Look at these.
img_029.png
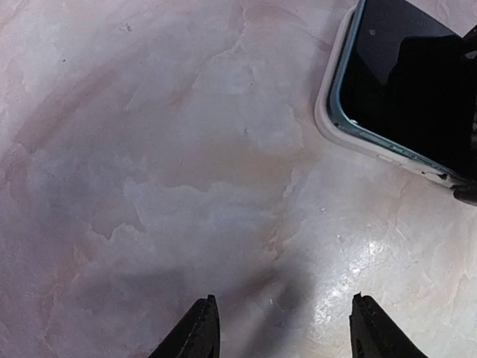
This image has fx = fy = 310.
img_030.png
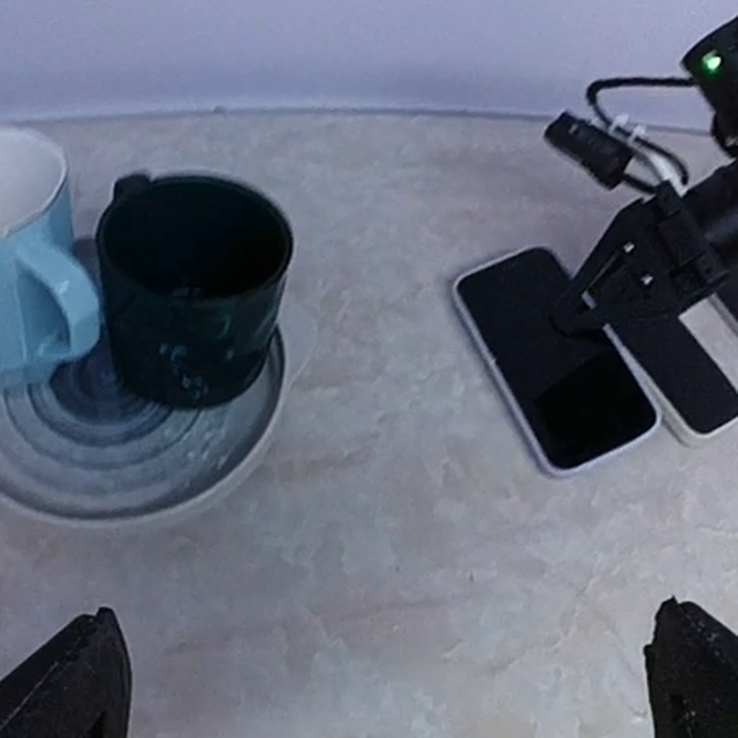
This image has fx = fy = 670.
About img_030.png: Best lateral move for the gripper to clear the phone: left.
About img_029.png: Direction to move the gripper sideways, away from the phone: left.
